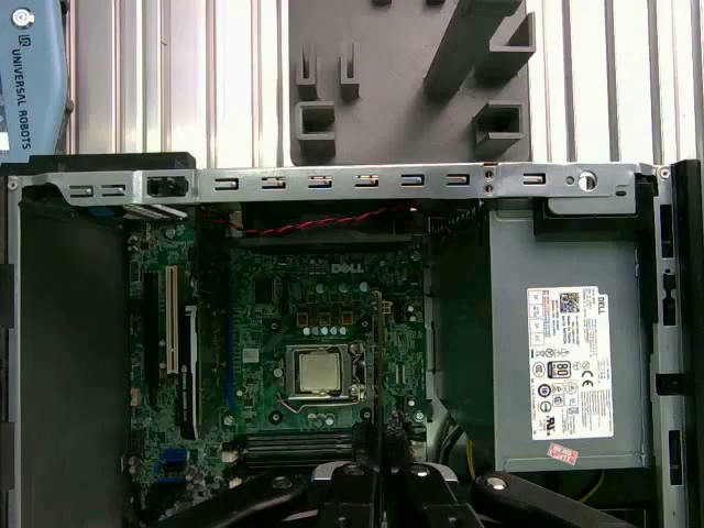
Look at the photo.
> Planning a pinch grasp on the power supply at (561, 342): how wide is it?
Around 7.8 centimetres across.
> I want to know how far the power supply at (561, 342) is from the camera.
Its depth is about 22.6 centimetres.
